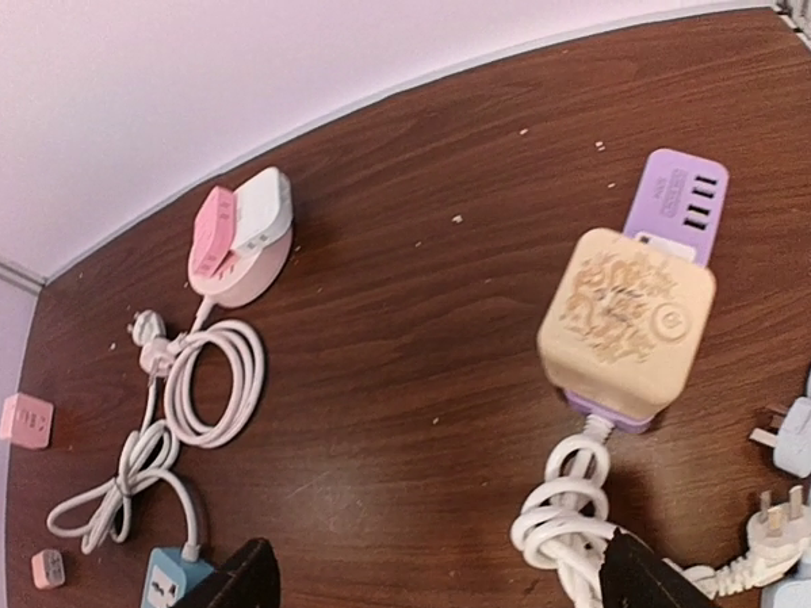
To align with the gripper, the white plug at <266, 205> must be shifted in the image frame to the right.
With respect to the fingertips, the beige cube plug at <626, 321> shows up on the right side of the frame.
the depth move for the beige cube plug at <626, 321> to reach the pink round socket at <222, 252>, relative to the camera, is farther
